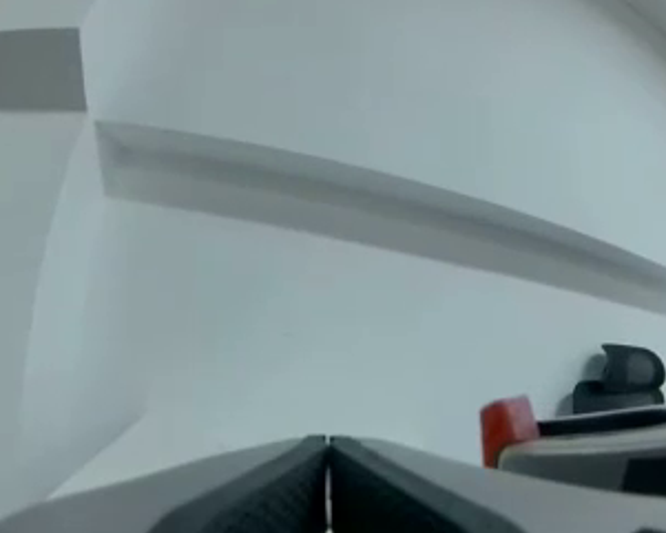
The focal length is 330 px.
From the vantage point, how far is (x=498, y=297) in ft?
3.303

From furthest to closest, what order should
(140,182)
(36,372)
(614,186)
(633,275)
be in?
(633,275)
(614,186)
(140,182)
(36,372)

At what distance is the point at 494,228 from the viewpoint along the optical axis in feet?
3.401

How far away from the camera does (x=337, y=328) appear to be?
2.962 ft

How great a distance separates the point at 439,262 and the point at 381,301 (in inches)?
8.74

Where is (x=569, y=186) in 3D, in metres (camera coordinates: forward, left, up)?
(0.930, -0.760, 0.260)

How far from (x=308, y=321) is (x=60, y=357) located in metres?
0.673

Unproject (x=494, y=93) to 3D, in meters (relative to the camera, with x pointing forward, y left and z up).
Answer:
(0.918, -0.502, 0.541)

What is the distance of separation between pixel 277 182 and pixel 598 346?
4.293 feet

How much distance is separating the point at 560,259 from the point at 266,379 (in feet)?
3.548

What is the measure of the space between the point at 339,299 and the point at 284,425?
0.377m

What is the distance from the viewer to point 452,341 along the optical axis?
0.959m

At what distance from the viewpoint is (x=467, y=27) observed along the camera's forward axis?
0.941 metres

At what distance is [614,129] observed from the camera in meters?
1.024

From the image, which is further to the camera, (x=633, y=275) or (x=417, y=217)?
(x=633, y=275)

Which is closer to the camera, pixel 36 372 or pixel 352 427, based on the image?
pixel 36 372

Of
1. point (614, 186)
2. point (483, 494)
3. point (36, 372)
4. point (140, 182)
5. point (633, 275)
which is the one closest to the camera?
point (483, 494)

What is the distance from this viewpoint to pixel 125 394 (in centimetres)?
77.8

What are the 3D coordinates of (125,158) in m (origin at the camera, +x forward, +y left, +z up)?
(0.856, 0.602, 0.317)

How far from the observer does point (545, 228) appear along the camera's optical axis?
0.967 meters

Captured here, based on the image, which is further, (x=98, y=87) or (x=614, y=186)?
(x=614, y=186)

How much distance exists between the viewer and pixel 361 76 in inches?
33.05

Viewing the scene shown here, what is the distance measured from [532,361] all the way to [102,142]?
57.63 inches
